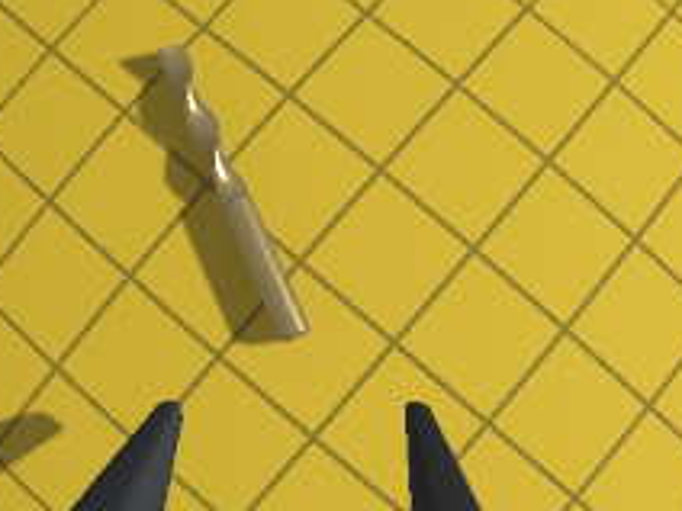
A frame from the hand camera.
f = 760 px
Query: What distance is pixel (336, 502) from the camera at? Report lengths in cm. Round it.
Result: approximately 14 centimetres
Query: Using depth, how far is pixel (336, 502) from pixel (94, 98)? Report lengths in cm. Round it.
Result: approximately 10 centimetres
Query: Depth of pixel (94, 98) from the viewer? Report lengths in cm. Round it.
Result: approximately 15 centimetres
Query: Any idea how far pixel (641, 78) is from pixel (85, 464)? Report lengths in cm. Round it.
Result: approximately 14 centimetres
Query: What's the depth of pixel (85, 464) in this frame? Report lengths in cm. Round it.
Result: approximately 14 centimetres
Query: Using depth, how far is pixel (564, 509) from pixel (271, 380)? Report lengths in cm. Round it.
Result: approximately 6 centimetres
